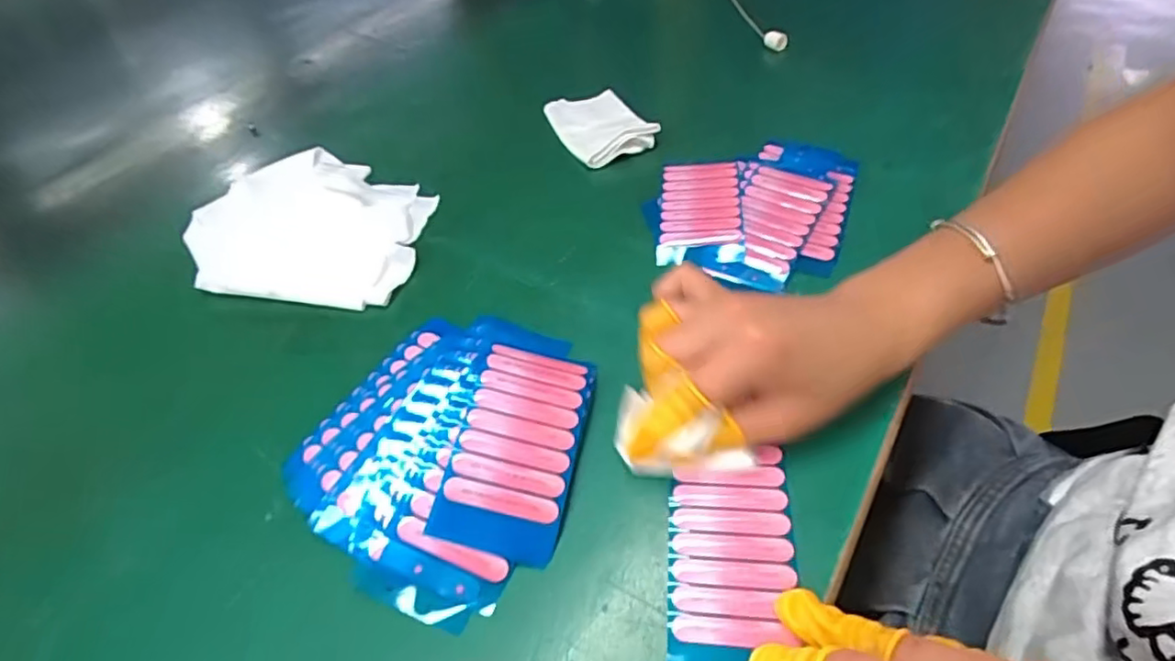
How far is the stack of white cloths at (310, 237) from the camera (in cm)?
44.4
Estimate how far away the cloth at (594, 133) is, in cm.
51.3
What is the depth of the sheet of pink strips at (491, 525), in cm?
30.3
